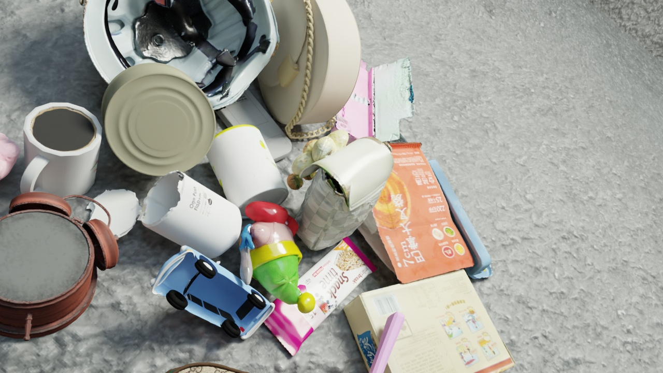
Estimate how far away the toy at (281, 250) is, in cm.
58.5
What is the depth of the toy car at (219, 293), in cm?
52.6
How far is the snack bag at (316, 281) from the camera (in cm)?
64.7
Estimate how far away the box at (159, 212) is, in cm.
57.5
